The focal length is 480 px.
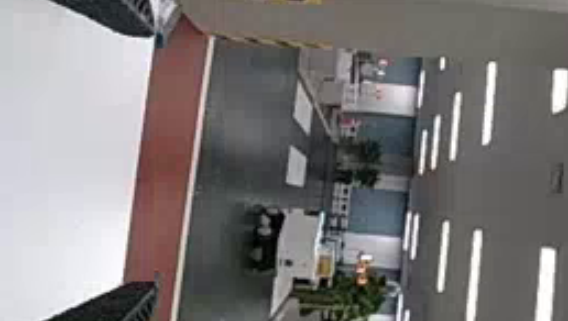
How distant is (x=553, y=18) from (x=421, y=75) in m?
10.146

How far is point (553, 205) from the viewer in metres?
3.826

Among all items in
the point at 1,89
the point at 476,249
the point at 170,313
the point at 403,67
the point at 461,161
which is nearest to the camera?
the point at 1,89

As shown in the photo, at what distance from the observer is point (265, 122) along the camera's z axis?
5.006m

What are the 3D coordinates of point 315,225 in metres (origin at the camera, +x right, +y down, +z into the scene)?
(0.346, 0.676, 4.999)

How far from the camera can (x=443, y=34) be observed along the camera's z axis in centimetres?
245.4

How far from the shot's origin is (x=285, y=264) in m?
4.928

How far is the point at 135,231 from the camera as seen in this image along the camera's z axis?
2.458 meters

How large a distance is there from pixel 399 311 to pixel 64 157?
497.62 inches

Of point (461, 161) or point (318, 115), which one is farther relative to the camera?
point (318, 115)

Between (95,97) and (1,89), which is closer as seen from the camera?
(1,89)

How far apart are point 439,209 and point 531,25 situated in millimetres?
7471

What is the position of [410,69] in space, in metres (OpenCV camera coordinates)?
(3.332, -2.402, 12.218)

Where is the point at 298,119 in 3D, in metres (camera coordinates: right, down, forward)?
(0.230, -0.599, 7.047)

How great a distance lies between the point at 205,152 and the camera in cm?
333.3

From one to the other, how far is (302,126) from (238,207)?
11.485ft

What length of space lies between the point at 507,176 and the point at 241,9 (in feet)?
13.254

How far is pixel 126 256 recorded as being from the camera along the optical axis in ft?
7.838

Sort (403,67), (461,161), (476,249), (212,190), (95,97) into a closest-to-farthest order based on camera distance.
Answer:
1. (95,97)
2. (212,190)
3. (476,249)
4. (461,161)
5. (403,67)

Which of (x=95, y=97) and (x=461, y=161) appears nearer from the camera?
(x=95, y=97)

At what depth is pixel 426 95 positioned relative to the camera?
1122.0 centimetres

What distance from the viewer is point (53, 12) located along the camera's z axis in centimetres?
44.3

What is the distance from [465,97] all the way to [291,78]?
327.8cm
